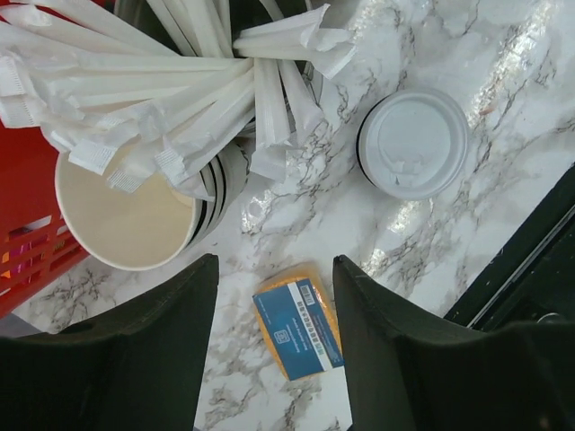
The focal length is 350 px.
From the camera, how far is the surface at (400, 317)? Approximately 8.3 cm.
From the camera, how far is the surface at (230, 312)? Approximately 38.8 cm.
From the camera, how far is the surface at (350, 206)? Approximately 34.6 cm.
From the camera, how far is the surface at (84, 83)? Approximately 14.7 cm.
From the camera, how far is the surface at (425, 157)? Approximately 30.8 cm.
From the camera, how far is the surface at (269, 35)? Approximately 18.5 cm.
